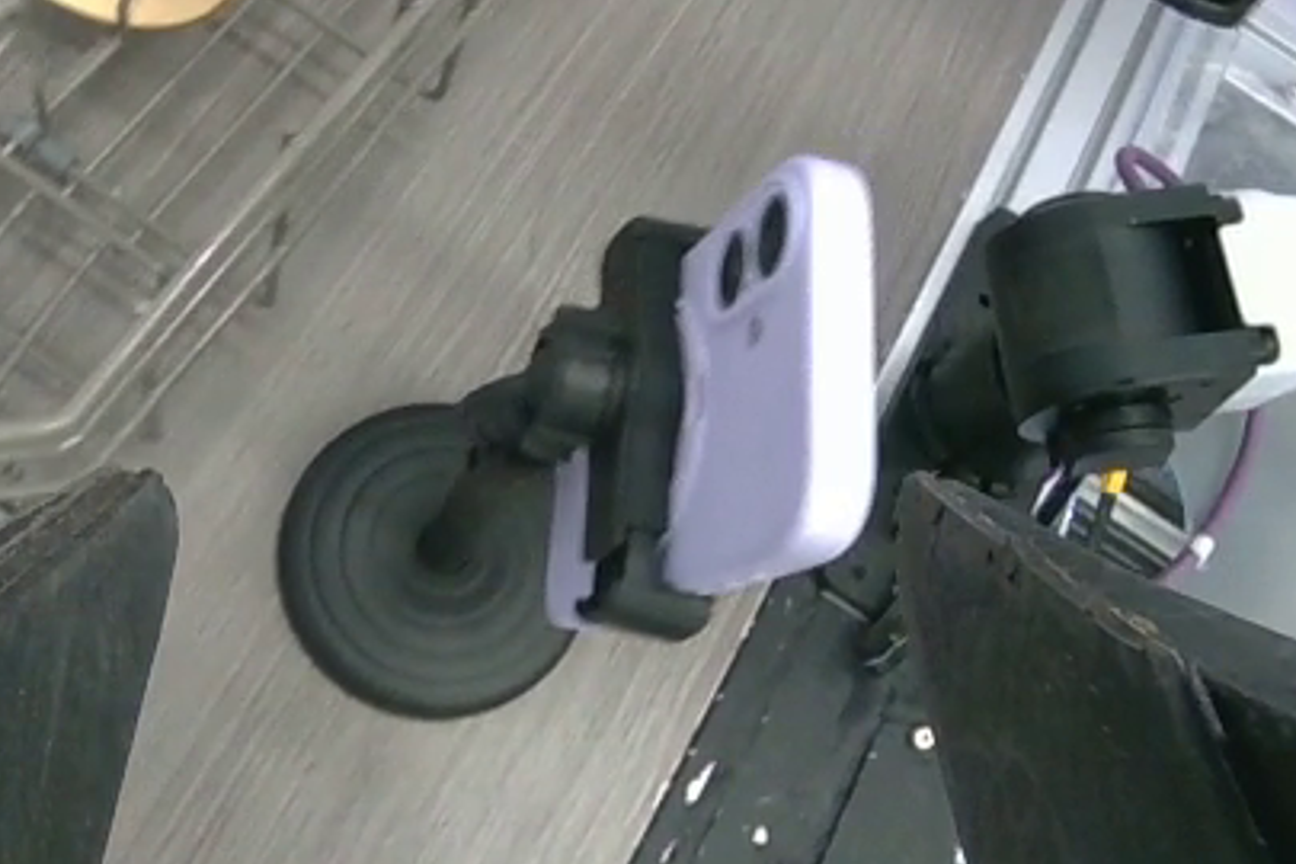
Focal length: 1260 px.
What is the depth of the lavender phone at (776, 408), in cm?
22.9
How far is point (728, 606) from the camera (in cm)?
47.5
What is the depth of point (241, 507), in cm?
44.6
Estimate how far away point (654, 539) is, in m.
0.26
